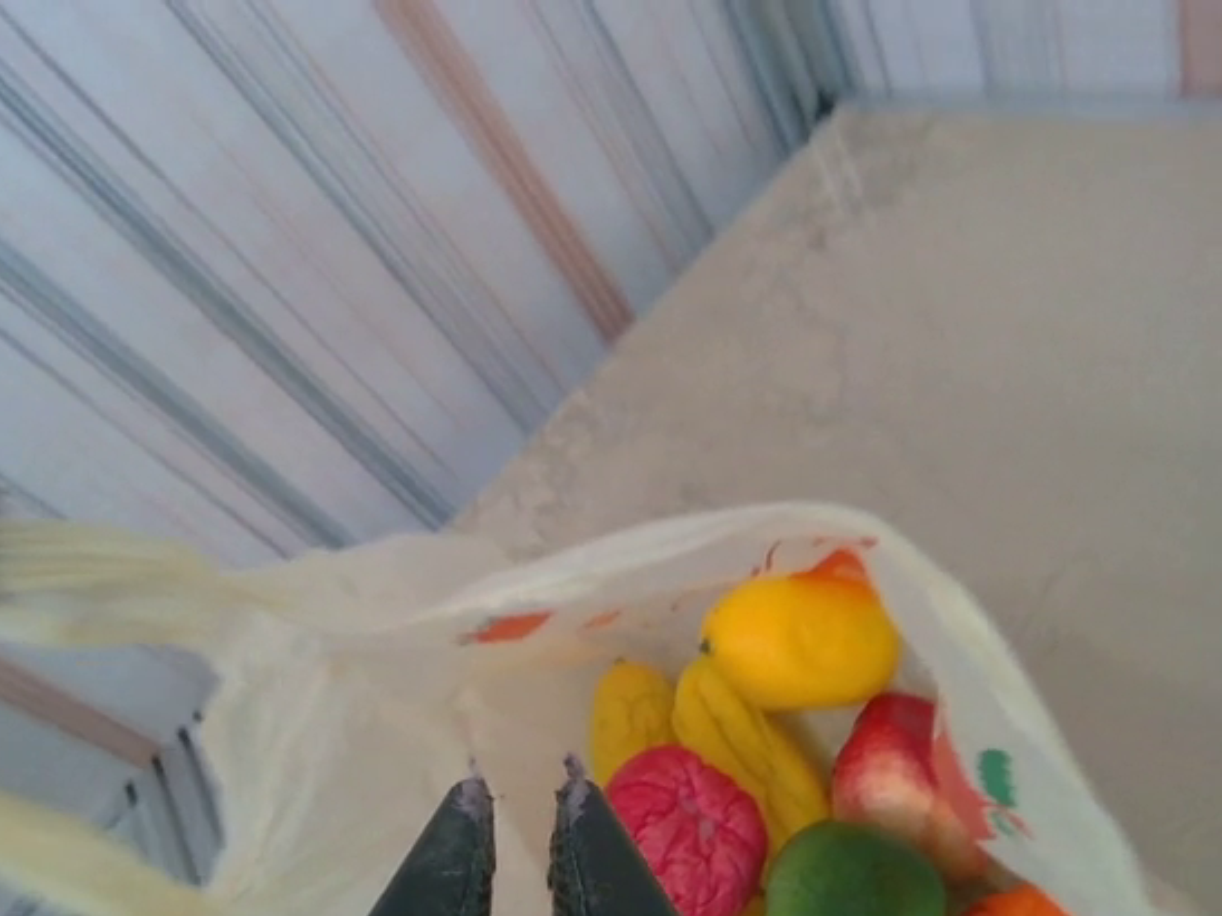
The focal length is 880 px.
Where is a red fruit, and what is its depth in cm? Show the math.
Pixel: (693, 825)
Opposite edges: (649, 750), (745, 906)
Apparent size = sqrt((745 - 649)**2 + (906 - 750)**2) = 183 px
Physical size ~ 6.6 cm
Depth = focal length * physical size / apparent size = 880 * 6.6 / 183 = 31.7 cm
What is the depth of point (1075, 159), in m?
0.531
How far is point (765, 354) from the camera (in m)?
0.582
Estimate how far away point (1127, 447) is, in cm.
40.9
